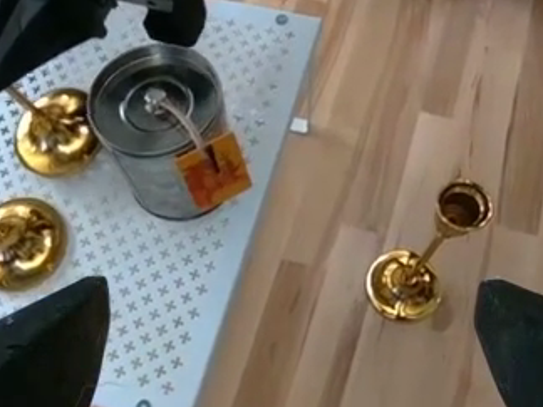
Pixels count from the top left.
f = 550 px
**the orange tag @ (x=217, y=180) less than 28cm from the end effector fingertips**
Yes

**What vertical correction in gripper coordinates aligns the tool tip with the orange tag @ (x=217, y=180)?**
Down: 3.0cm

